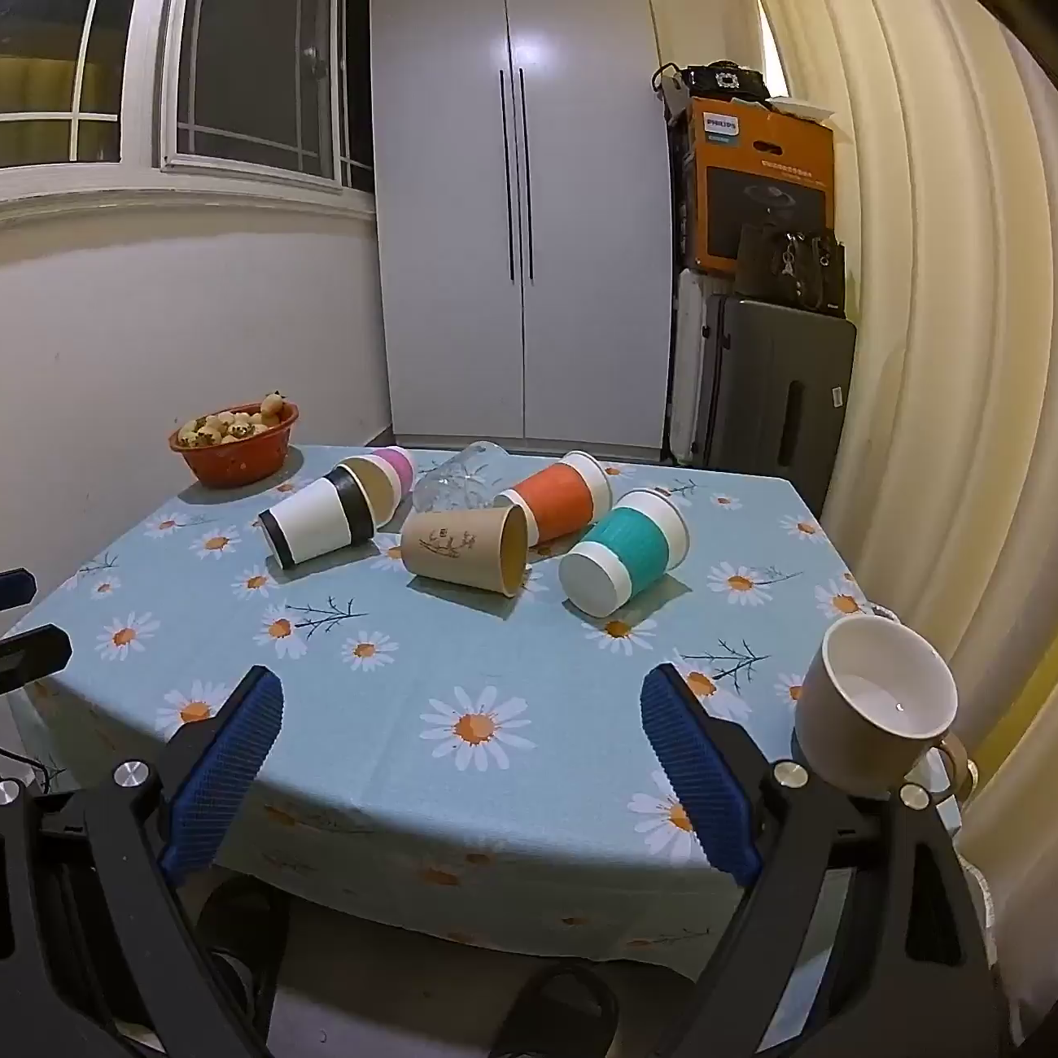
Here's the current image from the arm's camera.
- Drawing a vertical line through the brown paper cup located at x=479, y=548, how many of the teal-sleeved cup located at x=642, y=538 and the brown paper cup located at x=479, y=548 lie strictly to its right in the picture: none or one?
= one
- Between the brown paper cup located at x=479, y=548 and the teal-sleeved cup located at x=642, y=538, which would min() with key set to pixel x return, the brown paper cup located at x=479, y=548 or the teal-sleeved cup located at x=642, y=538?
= the brown paper cup
